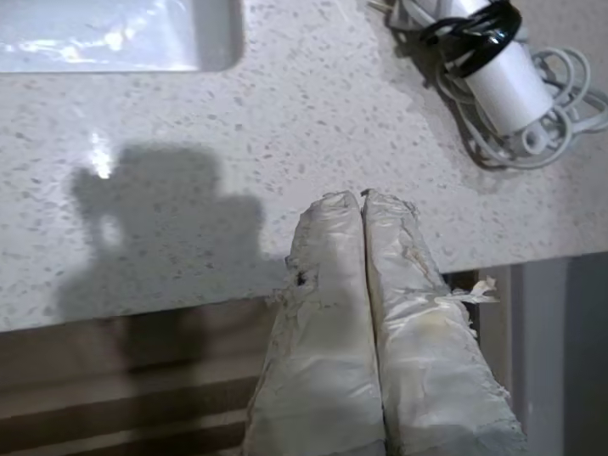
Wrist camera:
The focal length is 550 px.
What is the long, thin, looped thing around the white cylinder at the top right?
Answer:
A pale cord
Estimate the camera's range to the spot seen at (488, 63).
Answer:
Roughly 12.0 in from the viewpoint.
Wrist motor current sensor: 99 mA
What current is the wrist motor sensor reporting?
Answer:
99 mA
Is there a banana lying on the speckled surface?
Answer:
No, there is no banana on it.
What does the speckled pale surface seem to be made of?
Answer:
Stone or a stone-like material
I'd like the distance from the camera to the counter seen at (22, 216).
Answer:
Maybe 11.0 in.
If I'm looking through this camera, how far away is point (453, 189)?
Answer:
That's 13.8 in.
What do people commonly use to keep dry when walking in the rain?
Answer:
An umbrella
